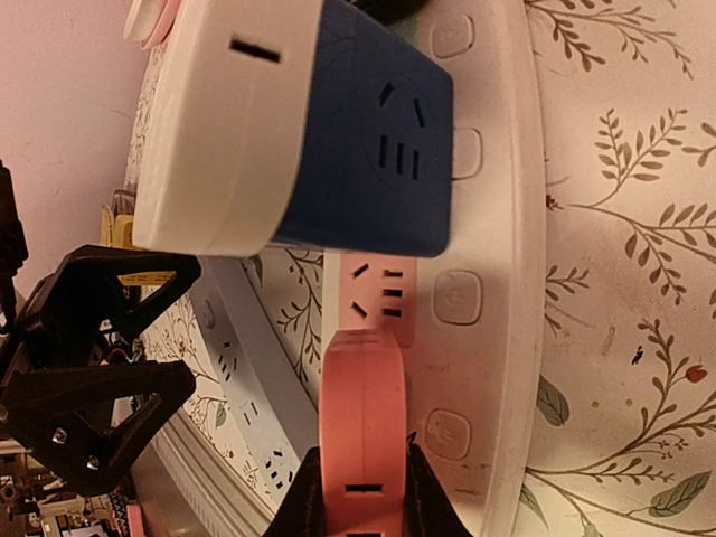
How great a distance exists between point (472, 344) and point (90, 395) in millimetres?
134

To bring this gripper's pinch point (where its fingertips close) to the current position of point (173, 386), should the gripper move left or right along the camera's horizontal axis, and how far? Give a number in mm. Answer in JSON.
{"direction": "left", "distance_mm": 73}

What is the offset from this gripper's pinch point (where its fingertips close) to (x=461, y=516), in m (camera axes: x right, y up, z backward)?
(0.030, -0.026, -0.005)

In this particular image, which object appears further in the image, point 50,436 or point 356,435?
point 50,436

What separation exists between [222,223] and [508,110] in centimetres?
8.1

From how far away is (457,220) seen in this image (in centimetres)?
10.4

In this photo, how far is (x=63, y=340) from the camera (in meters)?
0.155

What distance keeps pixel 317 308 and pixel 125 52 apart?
725 millimetres

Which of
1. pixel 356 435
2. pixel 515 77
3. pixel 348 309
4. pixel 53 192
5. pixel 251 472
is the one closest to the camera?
pixel 356 435

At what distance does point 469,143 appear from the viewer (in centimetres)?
10.1

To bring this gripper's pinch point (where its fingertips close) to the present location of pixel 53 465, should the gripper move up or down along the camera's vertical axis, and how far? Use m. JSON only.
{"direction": "down", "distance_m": 0.029}

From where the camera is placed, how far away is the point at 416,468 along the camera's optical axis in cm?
7.7

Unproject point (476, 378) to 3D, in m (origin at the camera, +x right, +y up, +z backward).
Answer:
(0.032, -0.031, -0.099)

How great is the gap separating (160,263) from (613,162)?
0.219 metres

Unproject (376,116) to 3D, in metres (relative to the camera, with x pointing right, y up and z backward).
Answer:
(0.004, 0.032, -0.078)

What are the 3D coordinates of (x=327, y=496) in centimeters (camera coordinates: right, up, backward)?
(-0.7, -4.7, -6.8)

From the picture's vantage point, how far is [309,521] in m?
0.061

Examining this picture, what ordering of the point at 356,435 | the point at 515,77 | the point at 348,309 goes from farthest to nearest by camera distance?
the point at 348,309, the point at 515,77, the point at 356,435

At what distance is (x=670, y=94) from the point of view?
82 millimetres

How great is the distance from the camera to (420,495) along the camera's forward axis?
0.222 feet

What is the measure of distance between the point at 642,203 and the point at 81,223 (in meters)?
0.789

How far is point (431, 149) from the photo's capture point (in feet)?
0.311

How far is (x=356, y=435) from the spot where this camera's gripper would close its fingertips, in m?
0.031

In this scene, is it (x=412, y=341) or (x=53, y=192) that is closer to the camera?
(x=412, y=341)

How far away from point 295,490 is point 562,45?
15.6 cm

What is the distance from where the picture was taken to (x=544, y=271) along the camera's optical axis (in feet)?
0.359

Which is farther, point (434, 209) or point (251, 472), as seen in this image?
point (251, 472)
